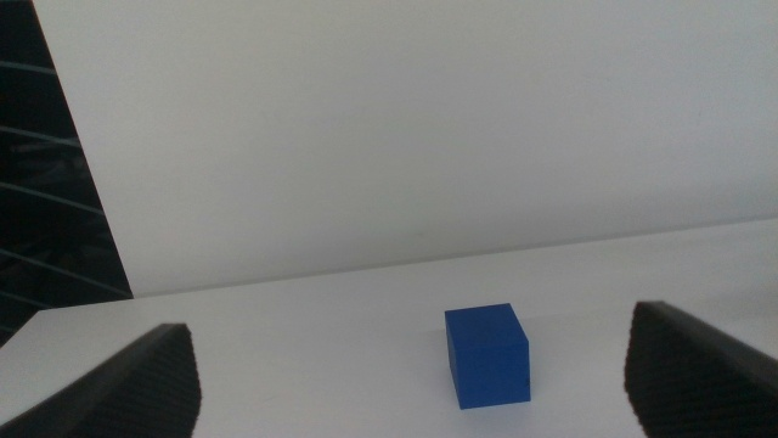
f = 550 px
object width the blue cube at (x=488, y=357)	0.054 meters.
